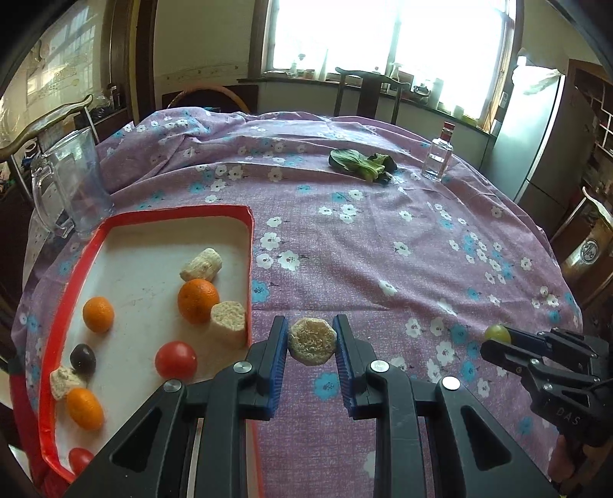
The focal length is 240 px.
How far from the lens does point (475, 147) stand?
1319 millimetres

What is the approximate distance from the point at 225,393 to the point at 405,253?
0.871ft

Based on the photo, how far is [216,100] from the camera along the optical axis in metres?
1.28

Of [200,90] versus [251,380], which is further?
[200,90]

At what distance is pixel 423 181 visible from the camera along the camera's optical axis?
1.430 ft

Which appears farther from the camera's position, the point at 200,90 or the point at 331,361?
the point at 200,90

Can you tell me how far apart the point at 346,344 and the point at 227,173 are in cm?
34.1

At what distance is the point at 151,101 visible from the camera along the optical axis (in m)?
1.09

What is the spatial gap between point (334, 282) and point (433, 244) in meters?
0.17

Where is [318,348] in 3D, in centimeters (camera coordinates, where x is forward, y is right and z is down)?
(9.9, 0.4, 3.8)

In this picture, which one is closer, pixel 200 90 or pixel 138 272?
pixel 138 272

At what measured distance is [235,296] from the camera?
206mm

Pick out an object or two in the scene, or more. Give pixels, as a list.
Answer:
- red-rimmed white tray (247,243)

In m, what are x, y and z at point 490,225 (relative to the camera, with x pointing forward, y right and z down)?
(0.363, 0.358, -0.073)

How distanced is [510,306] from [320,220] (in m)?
0.29

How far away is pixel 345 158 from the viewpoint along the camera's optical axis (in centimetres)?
40.1

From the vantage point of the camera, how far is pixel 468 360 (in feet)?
0.60

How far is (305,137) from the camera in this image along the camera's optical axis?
51.5 cm
